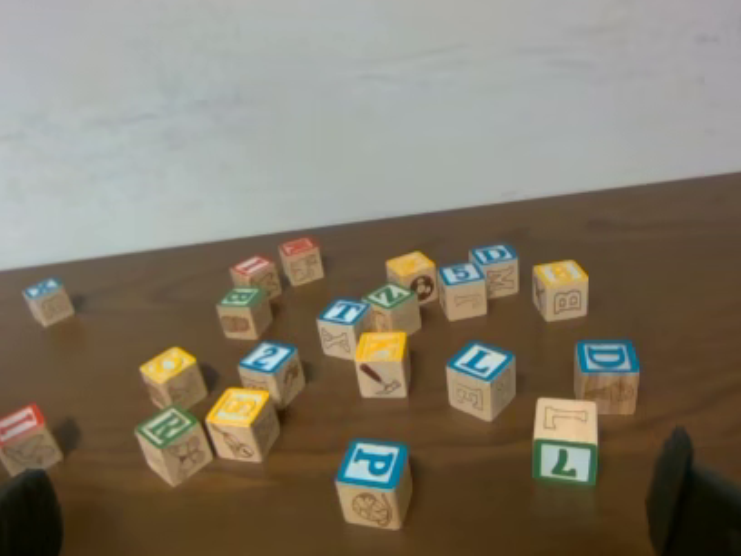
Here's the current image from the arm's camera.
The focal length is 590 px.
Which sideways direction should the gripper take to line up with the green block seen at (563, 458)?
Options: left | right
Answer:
right
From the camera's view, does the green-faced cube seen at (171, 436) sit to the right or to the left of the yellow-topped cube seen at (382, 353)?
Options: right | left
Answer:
left
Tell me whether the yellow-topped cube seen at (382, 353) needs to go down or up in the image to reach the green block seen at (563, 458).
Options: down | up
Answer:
down
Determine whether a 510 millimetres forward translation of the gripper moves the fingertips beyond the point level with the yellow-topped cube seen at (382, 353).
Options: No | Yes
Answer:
Yes
